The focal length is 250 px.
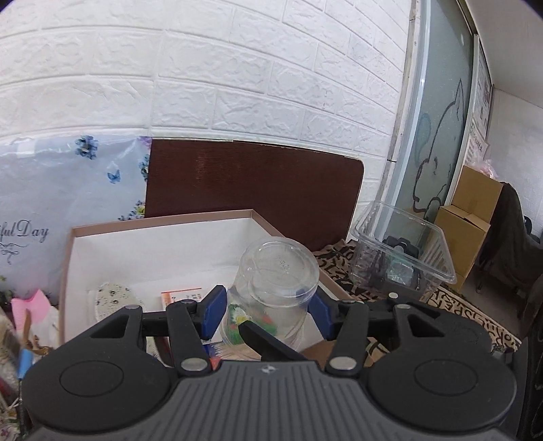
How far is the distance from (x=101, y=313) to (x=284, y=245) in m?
0.282

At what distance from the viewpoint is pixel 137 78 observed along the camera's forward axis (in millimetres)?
269

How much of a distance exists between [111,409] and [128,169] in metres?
0.320

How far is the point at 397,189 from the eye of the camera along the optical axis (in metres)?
0.753

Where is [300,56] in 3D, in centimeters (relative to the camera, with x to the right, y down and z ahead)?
(6.3, -33.0, 39.5)

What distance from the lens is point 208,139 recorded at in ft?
1.133

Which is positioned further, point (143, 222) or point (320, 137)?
point (320, 137)

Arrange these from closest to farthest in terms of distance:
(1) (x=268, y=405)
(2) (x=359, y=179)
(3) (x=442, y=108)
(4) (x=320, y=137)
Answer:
(1) (x=268, y=405), (4) (x=320, y=137), (2) (x=359, y=179), (3) (x=442, y=108)

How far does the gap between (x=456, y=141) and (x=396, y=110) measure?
2.607ft

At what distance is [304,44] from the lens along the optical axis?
0.386m

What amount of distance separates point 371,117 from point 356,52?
0.613 ft

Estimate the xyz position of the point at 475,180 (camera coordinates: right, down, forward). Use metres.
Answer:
(1.282, -0.307, 1.144)

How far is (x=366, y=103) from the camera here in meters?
0.553

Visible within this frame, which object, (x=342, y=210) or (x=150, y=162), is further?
(x=342, y=210)

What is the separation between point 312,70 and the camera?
1.393ft

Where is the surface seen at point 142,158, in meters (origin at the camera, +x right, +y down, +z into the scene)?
(-0.168, -0.096, 0.299)

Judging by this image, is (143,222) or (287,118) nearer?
(143,222)

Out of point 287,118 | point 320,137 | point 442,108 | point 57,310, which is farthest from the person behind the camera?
point 442,108

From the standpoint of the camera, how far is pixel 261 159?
0.409 meters

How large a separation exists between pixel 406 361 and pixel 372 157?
708mm

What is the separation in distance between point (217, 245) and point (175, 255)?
73mm

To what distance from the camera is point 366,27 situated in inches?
17.30

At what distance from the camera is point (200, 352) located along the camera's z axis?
0.065 metres
